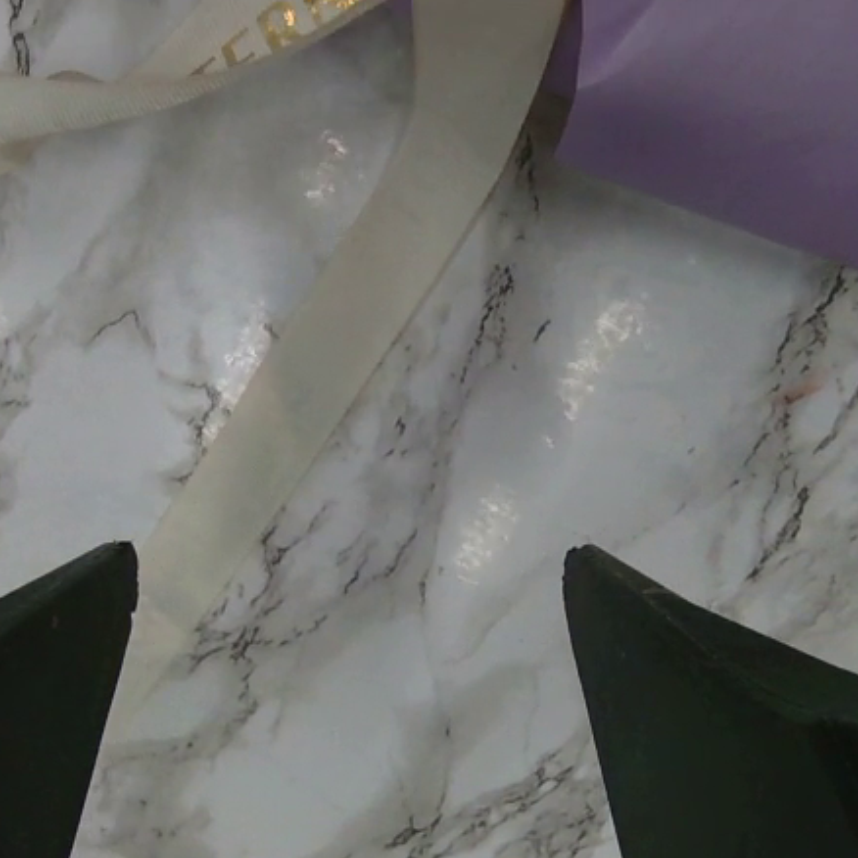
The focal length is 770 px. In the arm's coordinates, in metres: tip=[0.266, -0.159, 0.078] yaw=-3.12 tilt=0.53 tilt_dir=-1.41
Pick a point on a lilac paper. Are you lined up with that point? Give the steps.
Lilac paper: pixel (819, 118)
Spot straight below the gripper: (376, 455)
Error right in the image ~ 0.080 m
Error up in the image ~ 0.079 m
Image right, in the arm's axes = (cos(yaw), sin(yaw)) = (cos(-3.12), sin(-3.12)) = (-1.000, -0.022)
Image up, in the arm's axes = (-sin(yaw), cos(yaw)) = (0.022, -1.000)
Move = error right * image right + error up * image up = 0.080 * (-1.000, -0.022) + 0.079 * (0.022, -1.000) = (-0.078, -0.081) m
New position = tip + move = (0.266, -0.159) + (-0.078, -0.081) = (0.188, -0.240) m
Length of the move = sqrt((-0.078)**2 + (-0.081)**2) = 0.112 m
Lined up (within 0.02 m)? 0.112 >= 0.02, so no
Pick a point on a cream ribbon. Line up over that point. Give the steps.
Cream ribbon: pixel (437, 210)
Spot straight below the gripper: (376, 455)
Error right in the image ~ 0.015 m
Error up in the image ~ 0.064 m
Image right, in the arm's axes = (cos(yaw), sin(yaw)) = (cos(-3.12), sin(-3.12)) = (-1.000, -0.022)
Image up, in the arm's axes = (-sin(yaw), cos(yaw)) = (0.022, -1.000)
Move = error right * image right + error up * image up = 0.015 * (-1.000, -0.022) + 0.064 * (0.022, -1.000) = (-0.014, -0.064) m
New position = tip + move = (0.266, -0.159) + (-0.014, -0.064) = (0.252, -0.223) m
Length of the move = sqrt((-0.014)**2 + (-0.064)**2) = 0.066 m
Lined up already (within 0.02 m)? 0.066 >= 0.02, so no
